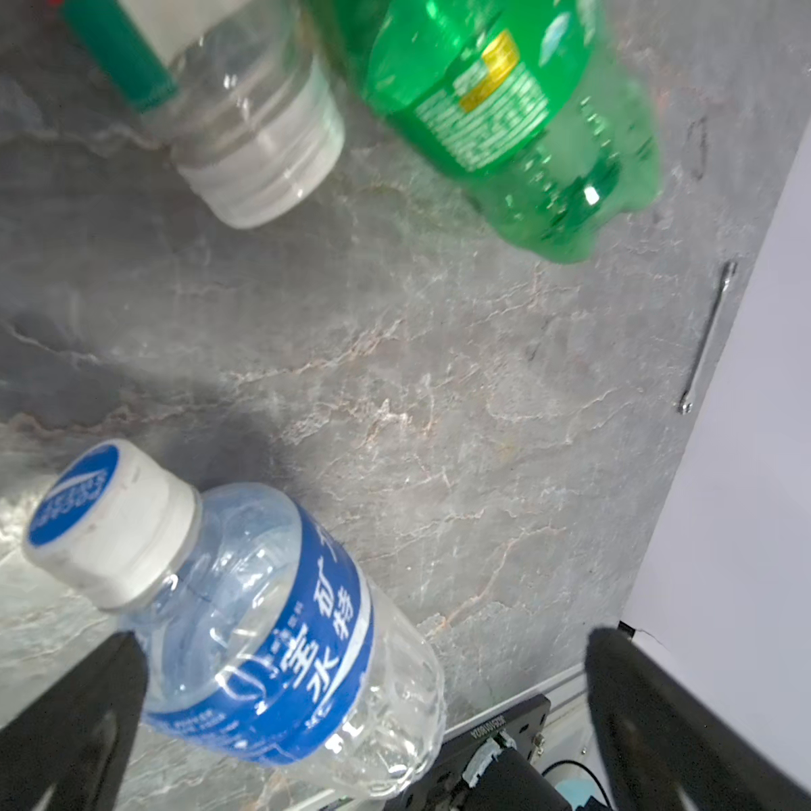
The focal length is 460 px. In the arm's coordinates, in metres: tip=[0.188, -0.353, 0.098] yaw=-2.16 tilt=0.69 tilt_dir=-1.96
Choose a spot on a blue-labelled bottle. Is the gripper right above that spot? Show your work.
Blue-labelled bottle: pixel (294, 674)
Spot straight below the gripper: (295, 596)
Offset right in the picture ≈ -0.004 m
Offset up in the picture ≈ -0.016 m
Picture right, in the arm's axes = (cos(yaw), sin(yaw)) = (cos(-2.16), sin(-2.16)) = (-0.556, -0.831)
Picture up, in the arm's axes = (-sin(yaw), cos(yaw)) = (0.831, -0.556)
Move = offset right × picture right + offset up × picture up = -0.004 × (-0.556, -0.831) + (-0.016) × (0.831, -0.556) = (-0.011, 0.012) m
Target = tip + move = (0.188, -0.353) + (-0.011, 0.012) = (0.177, -0.341) m
Distance to move = √((-0.011)² + 0.012²) = 0.016 m
Lined up (within 0.02 m)? 0.016 < 0.02, so yes
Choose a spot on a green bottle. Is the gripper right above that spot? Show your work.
Green bottle: pixel (501, 82)
Spot straight below the gripper: (295, 596)
Offset right in the picture ≈ 0.070 m
Offset up in the picture ≈ 0.112 m
Picture right, in the arm's axes = (cos(yaw), sin(yaw)) = (cos(-2.16), sin(-2.16)) = (-0.556, -0.831)
Picture up, in the arm's axes = (-sin(yaw), cos(yaw)) = (0.831, -0.556)
Move = offset right × picture right + offset up × picture up = 0.070 × (-0.556, -0.831) + 0.112 × (0.831, -0.556) = (0.054, -0.120) m
Target = tip + move = (0.188, -0.353) + (0.054, -0.120) = (0.242, -0.473) m
Distance to move = √(0.054² + (-0.120)²) = 0.132 m
Lined up (within 0.02 m)? 0.132 ≥ 0.02, so no
